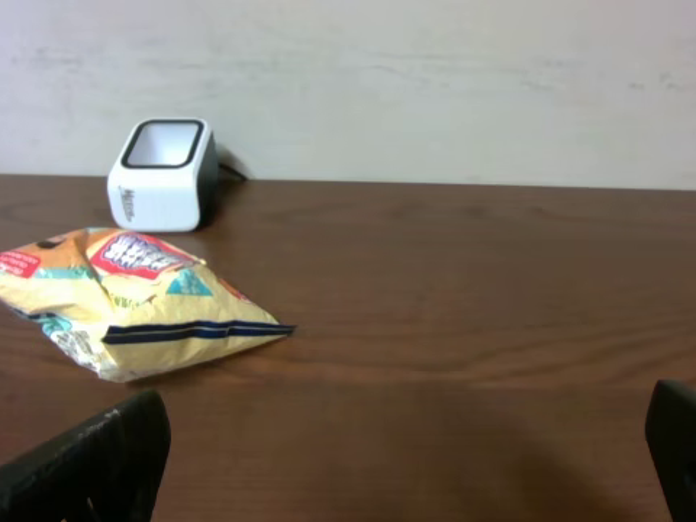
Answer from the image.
<question>For alignment with the white-and-yellow plastic snack bag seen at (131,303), is a left correction of the hand required?</question>
<answer>Yep</answer>
<question>Forward distance along the gripper's axis, fingertips to the white-and-yellow plastic snack bag? A rough figure will do.</question>
<answer>Around 19cm</answer>
